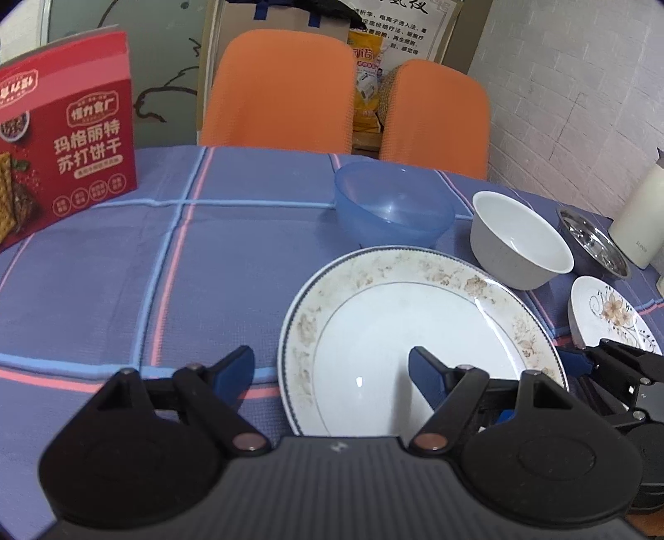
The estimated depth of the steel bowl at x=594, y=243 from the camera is 0.33 meters.
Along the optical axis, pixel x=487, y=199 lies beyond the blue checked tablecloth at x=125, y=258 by 0.10 meters.
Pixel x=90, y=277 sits 0.16 meters from the camera.
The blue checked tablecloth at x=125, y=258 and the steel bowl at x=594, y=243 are 0.54 meters apart.
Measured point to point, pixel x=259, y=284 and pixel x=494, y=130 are 1.14 meters apart.
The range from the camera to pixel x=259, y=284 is 0.19 meters.
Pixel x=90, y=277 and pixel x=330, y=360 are 0.17 meters apart.
